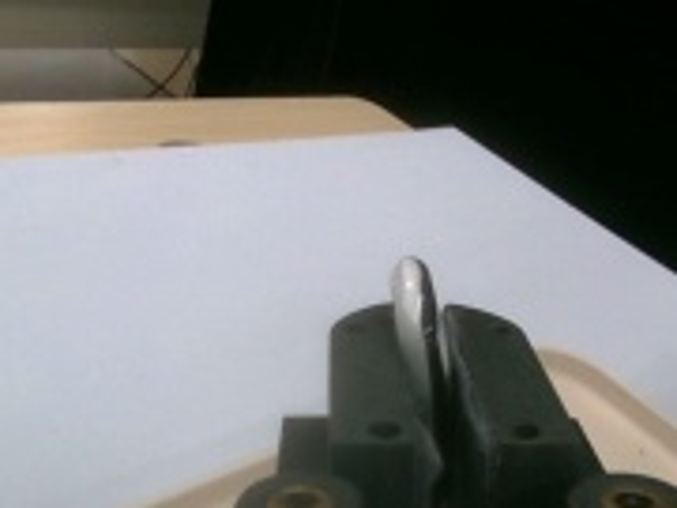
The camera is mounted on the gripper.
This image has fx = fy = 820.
* **the surface at (58, 77) vs the surface at (227, 363) closest:** The surface at (227, 363).
* **depth to the surface at (84, 299):** 34.4 centimeters.
* **viewer distance to the surface at (148, 351):** 32.9 centimeters.
* **camera depth of the surface at (528, 250):** 52.9 centimeters.
